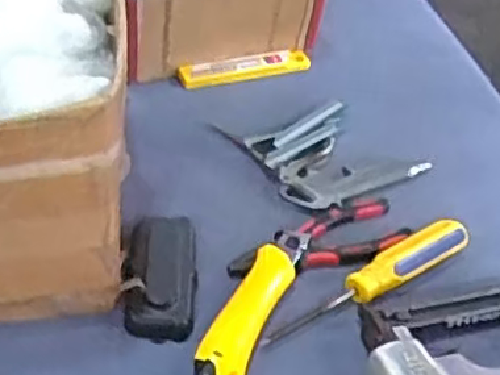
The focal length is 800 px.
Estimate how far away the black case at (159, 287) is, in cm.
60.4
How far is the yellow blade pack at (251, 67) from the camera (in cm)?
79.4
